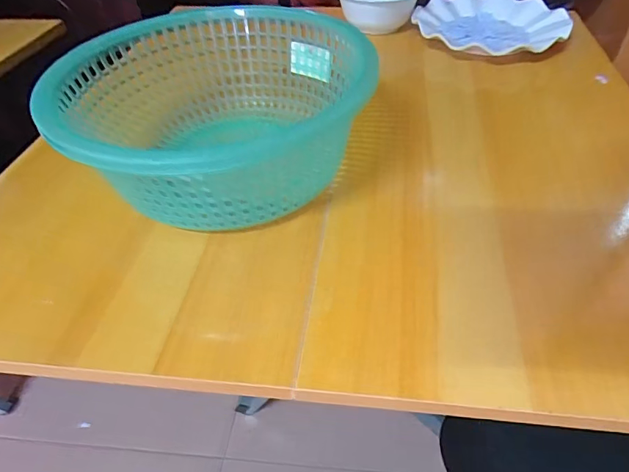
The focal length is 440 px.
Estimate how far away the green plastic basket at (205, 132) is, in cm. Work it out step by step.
Opposite edges: (30, 95), (373, 95)
Real size ≈ 28.1 cm
Size in pixels = 373 - 30 = 343 px
Depth = focal length * real size / size in pixels = 440 * 28.1 / 343 = 36.0 cm
